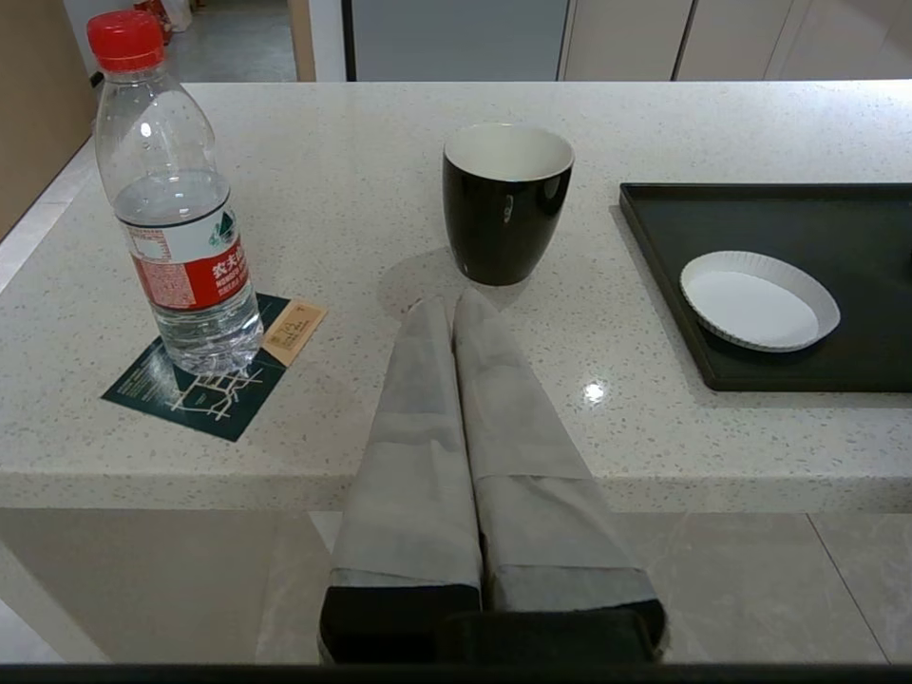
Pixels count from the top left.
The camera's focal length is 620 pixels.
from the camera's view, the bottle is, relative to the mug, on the left.
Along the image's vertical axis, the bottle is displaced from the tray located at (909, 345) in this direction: up.
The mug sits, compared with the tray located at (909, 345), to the left in the photo.
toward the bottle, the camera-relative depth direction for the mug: closer
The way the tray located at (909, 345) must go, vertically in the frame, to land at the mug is up.
